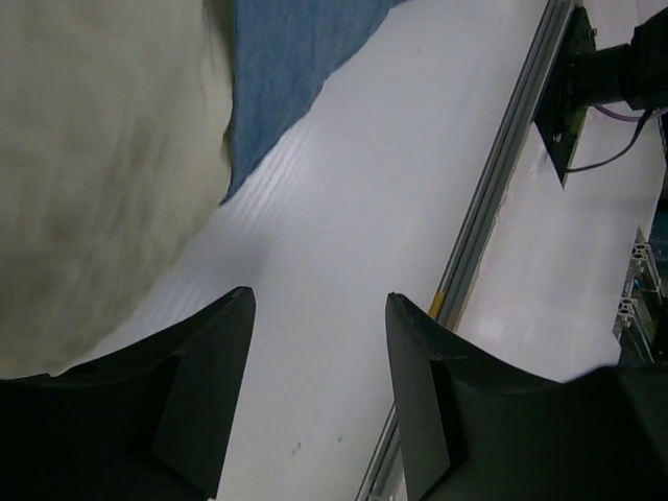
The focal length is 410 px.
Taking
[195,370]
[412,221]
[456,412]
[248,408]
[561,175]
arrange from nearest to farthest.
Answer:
[456,412], [195,370], [248,408], [412,221], [561,175]

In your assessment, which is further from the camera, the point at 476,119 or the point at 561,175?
the point at 561,175

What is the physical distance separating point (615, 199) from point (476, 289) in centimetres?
45.7

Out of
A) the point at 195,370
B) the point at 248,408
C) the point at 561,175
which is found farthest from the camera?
the point at 561,175

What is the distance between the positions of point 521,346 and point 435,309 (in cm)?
18.4

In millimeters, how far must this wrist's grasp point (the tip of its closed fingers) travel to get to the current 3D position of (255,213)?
104

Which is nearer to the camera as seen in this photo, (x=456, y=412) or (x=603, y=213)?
(x=456, y=412)

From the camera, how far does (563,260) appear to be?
550 mm

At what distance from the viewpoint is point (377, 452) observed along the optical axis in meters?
0.329

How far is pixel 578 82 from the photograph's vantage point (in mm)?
480

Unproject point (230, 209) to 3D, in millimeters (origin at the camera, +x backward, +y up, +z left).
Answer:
(-226, 25, 57)

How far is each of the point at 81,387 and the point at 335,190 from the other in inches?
9.16

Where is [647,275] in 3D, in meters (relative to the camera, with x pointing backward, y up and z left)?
(-0.817, -0.042, -0.632)

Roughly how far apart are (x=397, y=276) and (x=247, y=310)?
200 mm

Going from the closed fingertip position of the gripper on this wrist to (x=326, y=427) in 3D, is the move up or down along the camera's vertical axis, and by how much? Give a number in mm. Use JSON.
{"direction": "down", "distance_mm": 105}

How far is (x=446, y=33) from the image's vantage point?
1.129 feet

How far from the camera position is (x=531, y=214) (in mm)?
471

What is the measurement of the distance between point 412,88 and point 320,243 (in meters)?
0.151

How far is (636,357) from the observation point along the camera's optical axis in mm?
806

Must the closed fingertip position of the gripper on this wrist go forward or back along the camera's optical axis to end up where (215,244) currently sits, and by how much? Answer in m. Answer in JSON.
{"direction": "forward", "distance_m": 0.073}

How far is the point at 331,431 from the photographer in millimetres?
292

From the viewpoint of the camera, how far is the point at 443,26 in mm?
341

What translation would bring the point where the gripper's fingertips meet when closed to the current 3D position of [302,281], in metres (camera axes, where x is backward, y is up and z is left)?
(-0.115, -0.001, 0.014)

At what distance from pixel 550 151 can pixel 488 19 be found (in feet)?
0.595

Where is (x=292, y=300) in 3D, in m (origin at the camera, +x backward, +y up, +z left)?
(-0.260, -0.029, 0.026)

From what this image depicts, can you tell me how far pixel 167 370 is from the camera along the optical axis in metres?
0.078

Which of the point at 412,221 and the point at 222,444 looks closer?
the point at 222,444
